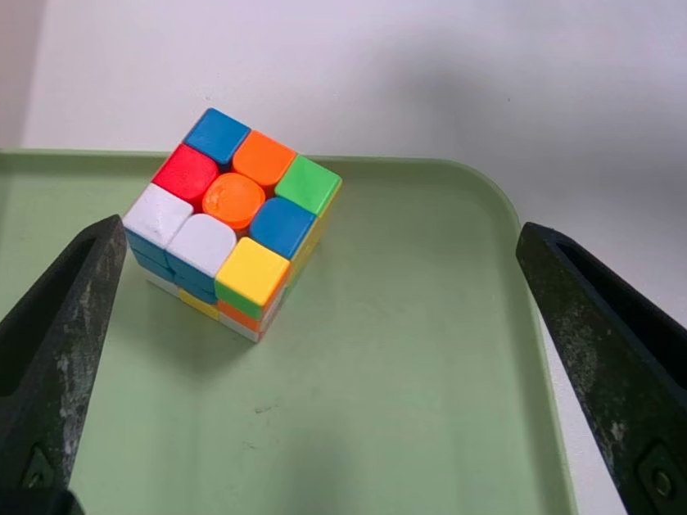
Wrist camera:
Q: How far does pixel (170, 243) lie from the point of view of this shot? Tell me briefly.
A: The image puts pixel (170, 243) at a depth of 6.5 inches.
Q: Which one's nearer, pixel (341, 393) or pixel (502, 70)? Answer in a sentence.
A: Of pixel (502, 70) and pixel (341, 393), the one nearer the lens is pixel (341, 393).
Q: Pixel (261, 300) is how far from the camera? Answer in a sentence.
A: Seen from the camera, pixel (261, 300) lies at a depth of 6.5 inches.
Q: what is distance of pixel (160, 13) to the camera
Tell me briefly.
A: Pixel (160, 13) is at a depth of 10.6 inches.
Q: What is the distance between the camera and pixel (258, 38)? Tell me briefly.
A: Looking through the camera, pixel (258, 38) is about 10.8 inches away.
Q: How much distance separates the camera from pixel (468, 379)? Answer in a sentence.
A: In this image, the depth of pixel (468, 379) is roughly 8.9 inches.
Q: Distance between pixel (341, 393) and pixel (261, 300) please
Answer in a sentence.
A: The direct distance between pixel (341, 393) and pixel (261, 300) works out to 2.7 inches.
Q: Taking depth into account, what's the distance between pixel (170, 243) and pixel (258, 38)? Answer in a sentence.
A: Taking depth into account, pixel (170, 243) and pixel (258, 38) are 6.2 inches apart.
